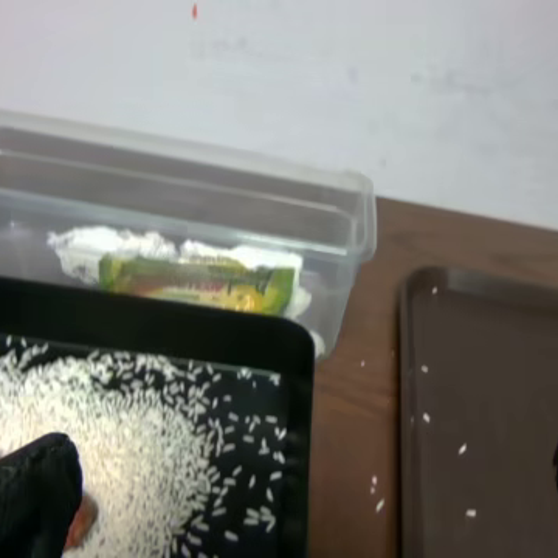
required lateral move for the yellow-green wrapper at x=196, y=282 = Left.
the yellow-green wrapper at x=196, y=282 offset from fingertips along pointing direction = 8.2 inches.
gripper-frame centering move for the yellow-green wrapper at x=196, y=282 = 2.9 inches to the left, 2.6 inches down.
